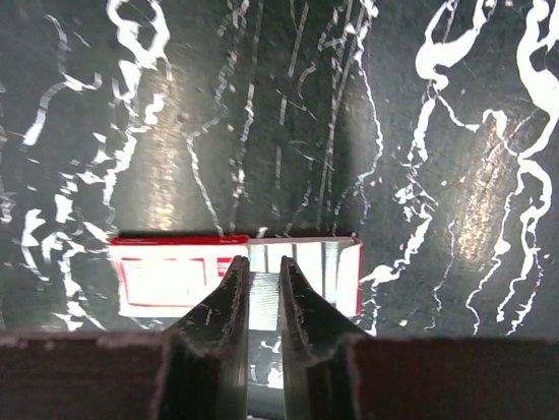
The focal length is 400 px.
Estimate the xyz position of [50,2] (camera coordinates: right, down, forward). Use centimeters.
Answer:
(-9.8, -8.9, 16.8)

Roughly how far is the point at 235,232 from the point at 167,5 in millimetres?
104

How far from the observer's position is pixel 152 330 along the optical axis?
0.21m

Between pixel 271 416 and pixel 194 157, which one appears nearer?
pixel 194 157

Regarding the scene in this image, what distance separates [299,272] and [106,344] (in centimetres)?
9.5

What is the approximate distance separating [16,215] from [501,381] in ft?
0.74

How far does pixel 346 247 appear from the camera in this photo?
19.0cm

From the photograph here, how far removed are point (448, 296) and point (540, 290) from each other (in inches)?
1.72

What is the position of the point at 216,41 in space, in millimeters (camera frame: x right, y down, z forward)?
(-27, -72, 169)

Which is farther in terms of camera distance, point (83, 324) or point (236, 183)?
point (83, 324)

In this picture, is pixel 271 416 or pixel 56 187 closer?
pixel 56 187

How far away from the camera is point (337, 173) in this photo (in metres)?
0.18

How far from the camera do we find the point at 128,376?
0.104 feet

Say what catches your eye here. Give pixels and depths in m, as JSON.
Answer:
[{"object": "flat white-and-red box", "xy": [177, 275], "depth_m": 0.190}]

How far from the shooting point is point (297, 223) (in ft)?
0.63

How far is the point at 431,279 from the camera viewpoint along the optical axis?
19.6 cm

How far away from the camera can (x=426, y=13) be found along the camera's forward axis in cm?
16.2

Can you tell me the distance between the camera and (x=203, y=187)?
189 mm
